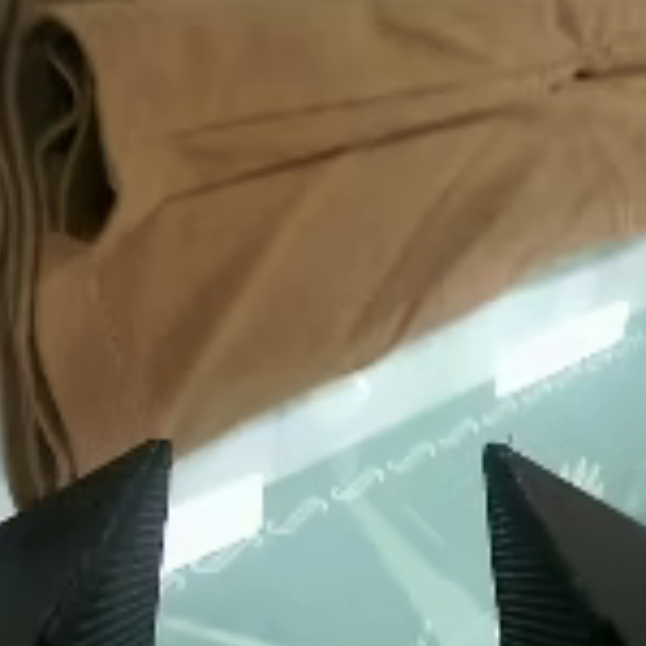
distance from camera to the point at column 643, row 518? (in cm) About 66.1 centimeters from the camera.
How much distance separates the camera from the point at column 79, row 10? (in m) It's about 0.234 meters away.
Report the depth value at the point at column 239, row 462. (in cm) The camera is 32.9 centimeters from the point at column 239, row 462.
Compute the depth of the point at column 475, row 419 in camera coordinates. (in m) 0.448 meters.
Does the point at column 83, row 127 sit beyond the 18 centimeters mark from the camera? Yes.
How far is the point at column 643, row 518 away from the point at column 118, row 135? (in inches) I get 20.1 inches.
